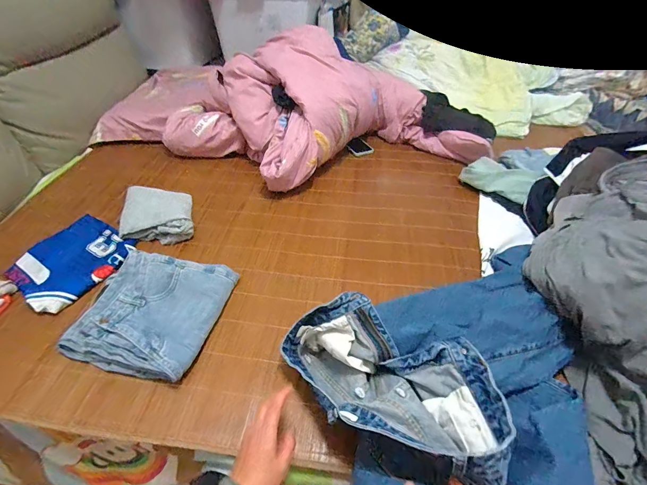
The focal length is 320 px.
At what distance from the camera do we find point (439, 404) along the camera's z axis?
1.575 ft

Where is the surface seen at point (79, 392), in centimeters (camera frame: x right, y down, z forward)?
(-44.4, 27.3, 58.3)

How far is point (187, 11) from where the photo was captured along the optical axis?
58.09 inches

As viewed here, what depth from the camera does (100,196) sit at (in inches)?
41.16

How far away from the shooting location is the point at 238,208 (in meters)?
0.925

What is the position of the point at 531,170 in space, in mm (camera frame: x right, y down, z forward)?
(636, -222, 979)

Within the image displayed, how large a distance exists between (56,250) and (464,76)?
5.111ft

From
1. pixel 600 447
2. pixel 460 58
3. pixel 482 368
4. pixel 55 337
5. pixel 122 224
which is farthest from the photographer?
pixel 460 58

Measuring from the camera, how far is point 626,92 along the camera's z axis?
1392 mm

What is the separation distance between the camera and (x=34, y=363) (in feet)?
2.047

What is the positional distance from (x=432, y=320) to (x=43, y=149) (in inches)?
53.66

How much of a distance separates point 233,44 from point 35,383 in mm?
1517

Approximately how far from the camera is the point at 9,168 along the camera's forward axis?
3.400ft

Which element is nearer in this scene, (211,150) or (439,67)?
(211,150)

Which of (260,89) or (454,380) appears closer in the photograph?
(454,380)

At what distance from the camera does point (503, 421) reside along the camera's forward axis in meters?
0.406

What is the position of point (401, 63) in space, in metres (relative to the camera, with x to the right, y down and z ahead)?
(0.358, -0.819, 1.464)

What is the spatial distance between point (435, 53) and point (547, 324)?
4.364 ft

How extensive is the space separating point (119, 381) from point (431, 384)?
0.546 metres

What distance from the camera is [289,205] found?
3.065 ft

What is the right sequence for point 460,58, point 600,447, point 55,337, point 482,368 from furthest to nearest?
point 460,58, point 55,337, point 600,447, point 482,368

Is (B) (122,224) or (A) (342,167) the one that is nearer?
(B) (122,224)

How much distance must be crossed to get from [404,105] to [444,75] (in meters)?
0.389
